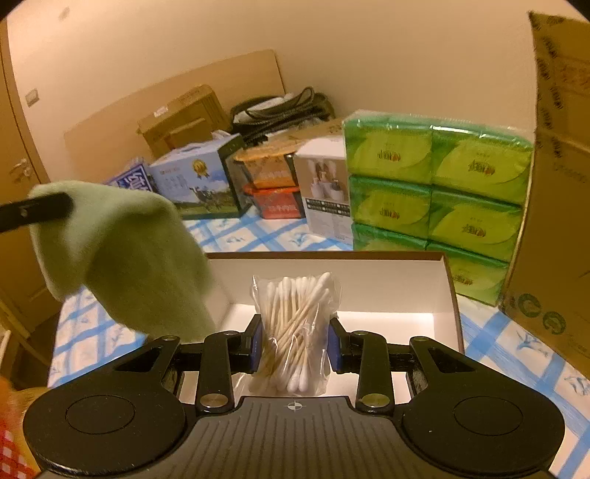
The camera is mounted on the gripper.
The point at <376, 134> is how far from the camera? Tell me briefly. 341 millimeters.
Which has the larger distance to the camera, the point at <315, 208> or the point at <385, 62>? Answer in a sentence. I think the point at <385, 62>.
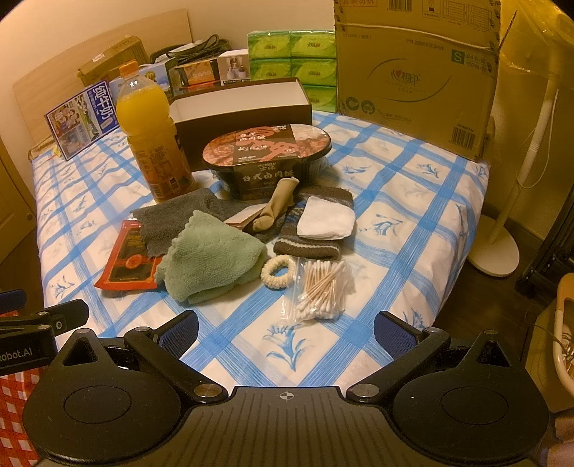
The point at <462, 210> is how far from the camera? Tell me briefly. 398 millimeters.
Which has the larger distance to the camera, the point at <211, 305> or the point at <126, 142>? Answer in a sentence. I think the point at <126, 142>.
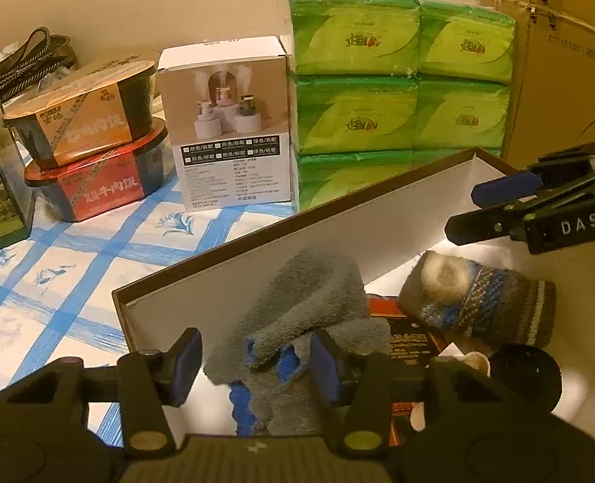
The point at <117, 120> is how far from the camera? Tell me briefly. 381 millimeters.
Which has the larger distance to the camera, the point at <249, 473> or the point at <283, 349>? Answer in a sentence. I think the point at <283, 349>.
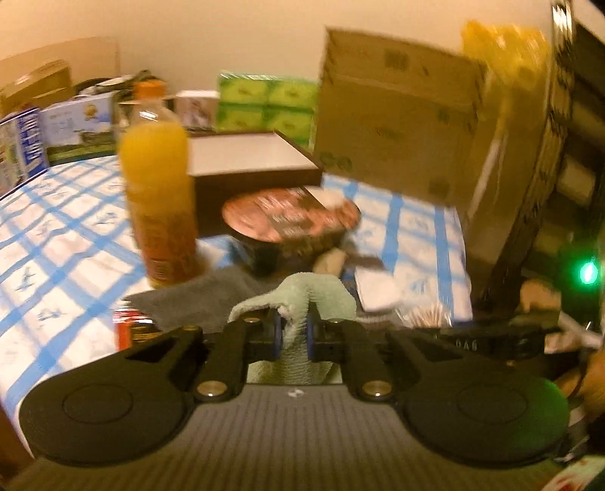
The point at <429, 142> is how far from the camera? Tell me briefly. 608 millimeters.
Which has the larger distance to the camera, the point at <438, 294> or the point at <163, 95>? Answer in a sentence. I think the point at <438, 294>.
